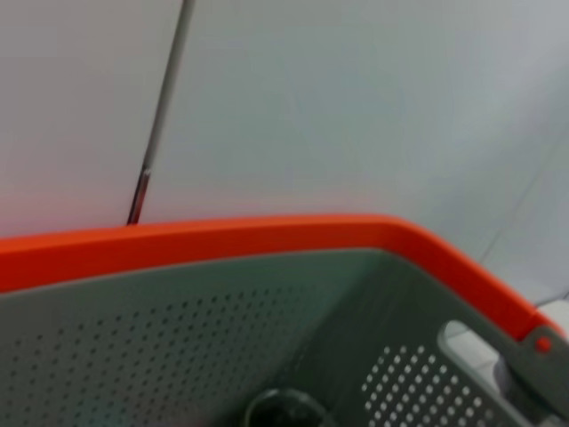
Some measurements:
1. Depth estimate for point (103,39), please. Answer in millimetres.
221 mm
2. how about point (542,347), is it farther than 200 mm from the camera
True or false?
True
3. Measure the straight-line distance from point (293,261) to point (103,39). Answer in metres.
0.182 m
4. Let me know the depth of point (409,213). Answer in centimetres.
42.6 cm
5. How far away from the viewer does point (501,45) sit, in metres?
0.368 m
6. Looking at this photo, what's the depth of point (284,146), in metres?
0.309 m
